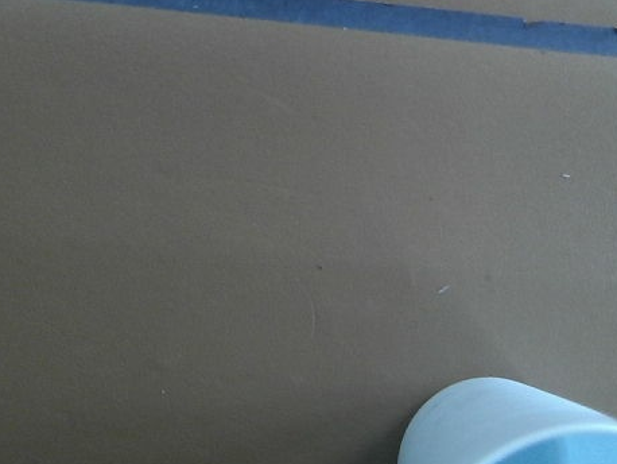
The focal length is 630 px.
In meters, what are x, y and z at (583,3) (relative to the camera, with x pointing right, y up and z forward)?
(0.100, 0.083, 0.220)

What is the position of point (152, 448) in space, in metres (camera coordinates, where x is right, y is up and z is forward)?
(-0.054, -0.075, 0.224)

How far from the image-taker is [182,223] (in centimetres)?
22.6

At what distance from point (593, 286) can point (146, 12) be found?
0.611ft

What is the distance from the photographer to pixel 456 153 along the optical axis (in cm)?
22.4

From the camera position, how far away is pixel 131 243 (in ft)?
0.740

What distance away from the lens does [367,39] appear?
0.738 ft

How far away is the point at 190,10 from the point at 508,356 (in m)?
0.167

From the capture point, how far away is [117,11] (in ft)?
0.728

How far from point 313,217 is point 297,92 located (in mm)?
45

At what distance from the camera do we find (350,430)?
0.736ft

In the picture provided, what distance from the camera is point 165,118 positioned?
224 millimetres

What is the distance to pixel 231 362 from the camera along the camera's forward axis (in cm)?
22.4

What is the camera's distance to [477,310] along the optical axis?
0.726 ft

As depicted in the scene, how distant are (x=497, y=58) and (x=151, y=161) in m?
0.129

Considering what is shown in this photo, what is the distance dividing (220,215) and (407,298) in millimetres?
73

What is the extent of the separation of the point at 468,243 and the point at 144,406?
0.127 metres

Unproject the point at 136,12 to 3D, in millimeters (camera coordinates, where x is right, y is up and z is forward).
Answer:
(-60, 77, 222)
